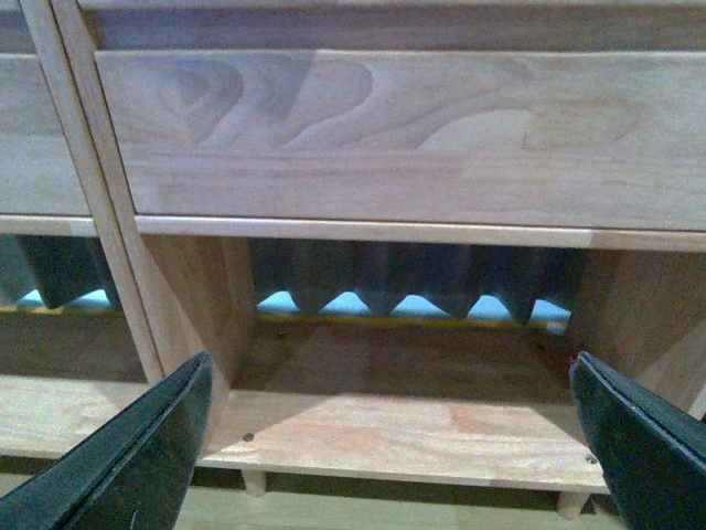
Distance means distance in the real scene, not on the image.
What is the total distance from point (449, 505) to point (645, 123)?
0.577 metres

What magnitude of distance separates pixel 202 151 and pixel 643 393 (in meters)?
0.356

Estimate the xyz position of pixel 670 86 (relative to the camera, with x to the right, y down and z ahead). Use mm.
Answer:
(225, -131, 309)

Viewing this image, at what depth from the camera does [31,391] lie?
703 millimetres

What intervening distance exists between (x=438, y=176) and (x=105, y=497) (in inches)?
13.03

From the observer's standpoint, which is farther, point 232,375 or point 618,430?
point 232,375

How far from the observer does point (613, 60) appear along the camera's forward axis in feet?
0.992

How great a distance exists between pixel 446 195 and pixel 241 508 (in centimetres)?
56.8

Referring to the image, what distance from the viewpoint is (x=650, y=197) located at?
35.5cm

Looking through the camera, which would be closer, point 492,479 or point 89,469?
point 89,469

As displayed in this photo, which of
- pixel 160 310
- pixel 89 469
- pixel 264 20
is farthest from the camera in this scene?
pixel 160 310

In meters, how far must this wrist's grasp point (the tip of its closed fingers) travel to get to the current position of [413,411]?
0.606

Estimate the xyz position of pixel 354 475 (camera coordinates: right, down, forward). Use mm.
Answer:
(2, 275, 586)

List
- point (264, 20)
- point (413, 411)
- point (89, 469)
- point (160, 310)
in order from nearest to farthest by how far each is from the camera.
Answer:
point (89, 469) → point (264, 20) → point (160, 310) → point (413, 411)

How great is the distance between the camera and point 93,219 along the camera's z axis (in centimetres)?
40.5

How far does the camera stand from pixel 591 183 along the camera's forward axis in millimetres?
352

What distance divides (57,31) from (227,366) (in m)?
0.474

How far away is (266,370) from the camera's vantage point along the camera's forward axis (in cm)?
75.1

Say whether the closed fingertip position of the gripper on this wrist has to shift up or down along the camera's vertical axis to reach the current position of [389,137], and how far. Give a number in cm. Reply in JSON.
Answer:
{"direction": "up", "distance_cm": 12.6}

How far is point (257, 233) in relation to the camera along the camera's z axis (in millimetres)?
404

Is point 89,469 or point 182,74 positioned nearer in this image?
point 89,469

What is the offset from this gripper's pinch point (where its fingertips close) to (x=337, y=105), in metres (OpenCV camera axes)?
(-0.020, -0.148, 0.233)

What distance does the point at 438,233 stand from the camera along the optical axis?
0.387m

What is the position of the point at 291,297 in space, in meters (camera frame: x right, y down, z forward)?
(-0.119, 0.053, 0.857)

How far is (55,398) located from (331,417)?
0.441 meters

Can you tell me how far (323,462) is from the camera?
1.954 ft

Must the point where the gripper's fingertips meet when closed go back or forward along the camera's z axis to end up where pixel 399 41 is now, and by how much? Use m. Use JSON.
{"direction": "forward", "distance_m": 0.207}
